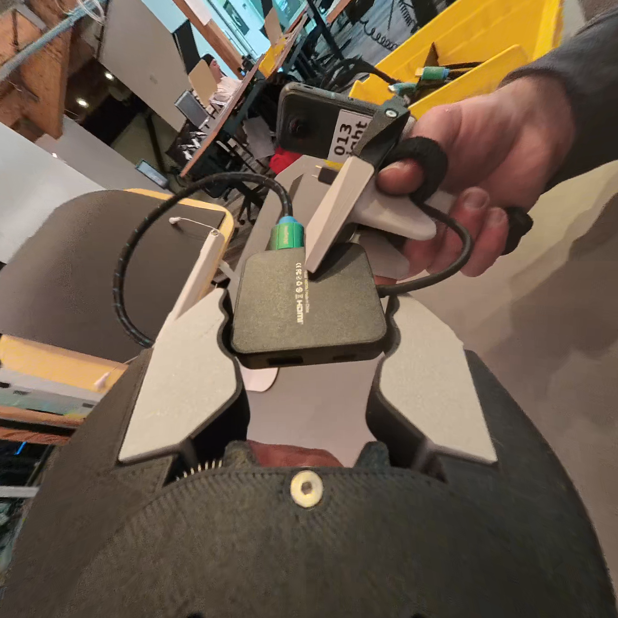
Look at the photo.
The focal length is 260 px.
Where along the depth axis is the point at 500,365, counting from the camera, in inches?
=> 9.1 inches
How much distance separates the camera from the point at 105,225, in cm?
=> 44.4 centimetres
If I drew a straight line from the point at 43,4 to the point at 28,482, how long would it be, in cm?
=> 728.7 centimetres
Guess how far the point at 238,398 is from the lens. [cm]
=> 7.1 centimetres
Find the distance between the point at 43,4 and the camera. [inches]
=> 140.3 inches
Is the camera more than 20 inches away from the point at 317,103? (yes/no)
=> no
